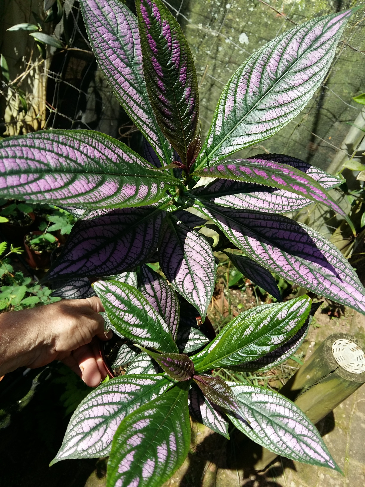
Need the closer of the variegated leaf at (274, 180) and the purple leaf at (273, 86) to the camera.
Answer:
the variegated leaf
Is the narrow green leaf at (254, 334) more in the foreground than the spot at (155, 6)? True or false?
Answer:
false
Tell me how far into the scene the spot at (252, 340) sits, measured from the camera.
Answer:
approximately 374 mm
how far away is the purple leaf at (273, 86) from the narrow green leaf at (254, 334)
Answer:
approximately 231 mm
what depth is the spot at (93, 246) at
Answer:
approximately 346 mm
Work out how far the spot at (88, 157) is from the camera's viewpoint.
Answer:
approximately 295 mm
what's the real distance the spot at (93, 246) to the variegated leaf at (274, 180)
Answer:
approximately 161 mm
